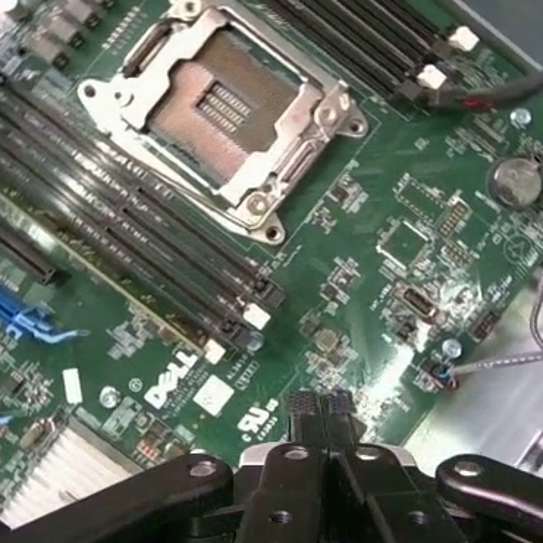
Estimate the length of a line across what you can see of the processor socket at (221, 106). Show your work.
Physical size ~ 8.4 cm
Endpoints: (140, 43), (305, 172)
Size in pixels = sqrt((305 - 140)**2 + (172 - 43)**2) = 209 px
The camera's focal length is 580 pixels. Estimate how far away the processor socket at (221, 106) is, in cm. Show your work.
Depth = focal length * physical size / size in pixels = 580 * 8.4 / 209 = 23.3 cm
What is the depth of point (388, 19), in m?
0.238
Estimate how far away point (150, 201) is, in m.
0.230
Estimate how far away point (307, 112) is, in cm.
23.3
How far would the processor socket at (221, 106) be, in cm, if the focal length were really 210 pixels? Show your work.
Depth = focal length * physical size / size in pixels = 210 * 8.4 / 209 = 8.4 cm
